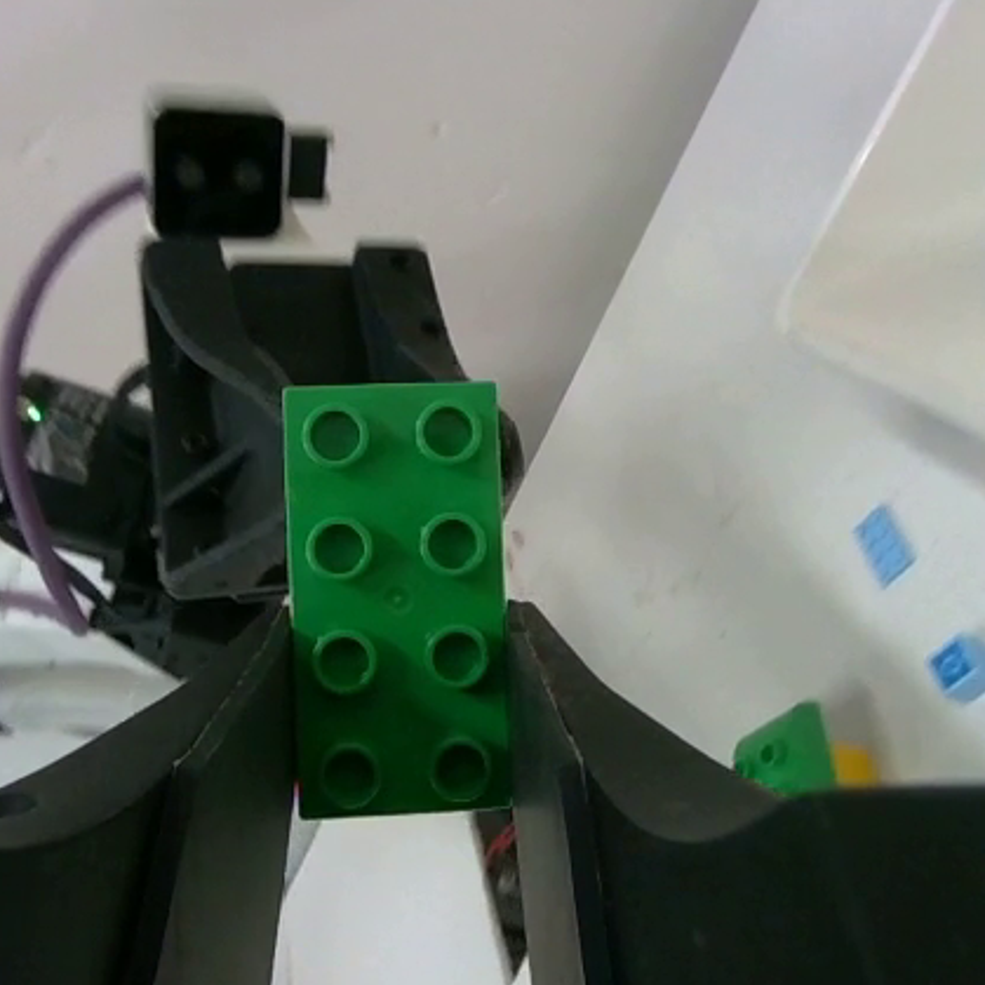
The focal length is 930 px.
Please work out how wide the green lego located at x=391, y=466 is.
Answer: 3.0 cm, roughly.
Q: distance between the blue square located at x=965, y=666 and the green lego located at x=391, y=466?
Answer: Straight line: 25.3 cm.
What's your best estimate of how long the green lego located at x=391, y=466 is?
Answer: 6.1 cm, roughly.
